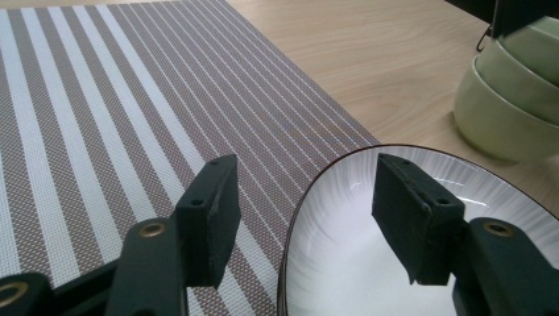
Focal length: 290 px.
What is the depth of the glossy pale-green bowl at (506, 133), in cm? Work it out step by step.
Real span ≈ 9.6 cm
Edge pixels: (458, 90), (543, 158)
Span in pixels = √((543 − 458)² + (158 − 90)²) = 109 px
Distance = focal length × real span ÷ span in pixels = 290 × 9.6 ÷ 109 = 25.5 cm
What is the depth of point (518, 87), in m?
0.225
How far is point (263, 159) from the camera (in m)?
0.225
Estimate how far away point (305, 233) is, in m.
0.148
